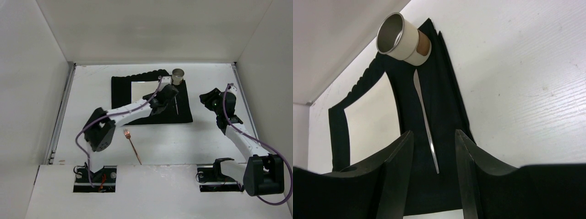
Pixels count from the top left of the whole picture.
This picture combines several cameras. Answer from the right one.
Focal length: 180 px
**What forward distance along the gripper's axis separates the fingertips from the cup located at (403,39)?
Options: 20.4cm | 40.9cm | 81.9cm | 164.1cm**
20.4cm

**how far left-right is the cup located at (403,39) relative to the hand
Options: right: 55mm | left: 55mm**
left: 55mm

